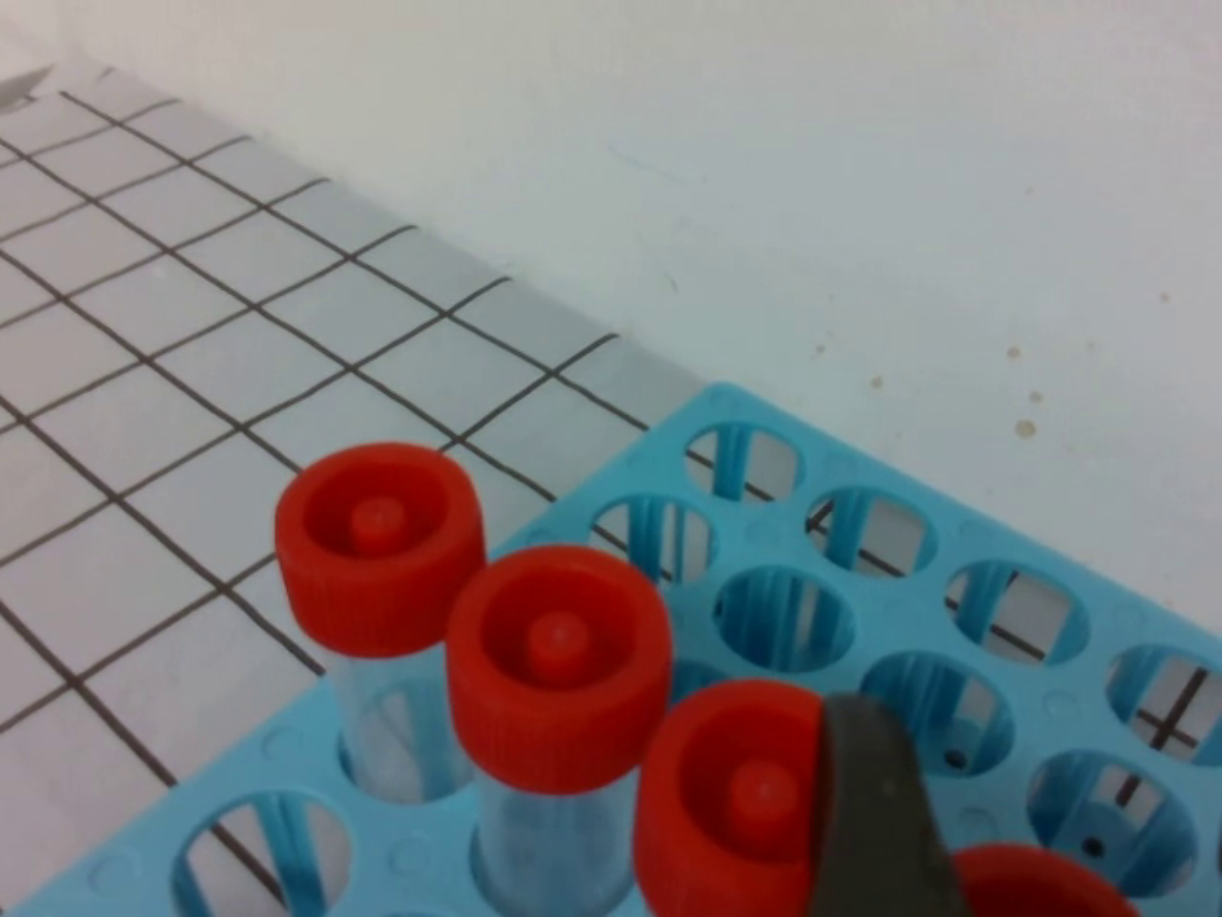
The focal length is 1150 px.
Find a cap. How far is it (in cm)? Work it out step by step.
Location: (379, 530)
Edges: (365, 445), (395, 653)
Apparent span = sqrt((395 - 365)^2 + (653 - 445)^2) = 210 px
Physical span: about 3.1 cm
Distance = focal length * physical span / apparent span = 1150 * 3.1 / 210 = 17.0 cm
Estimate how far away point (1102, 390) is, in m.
0.25
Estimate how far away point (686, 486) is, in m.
0.24
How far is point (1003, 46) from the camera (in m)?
0.23
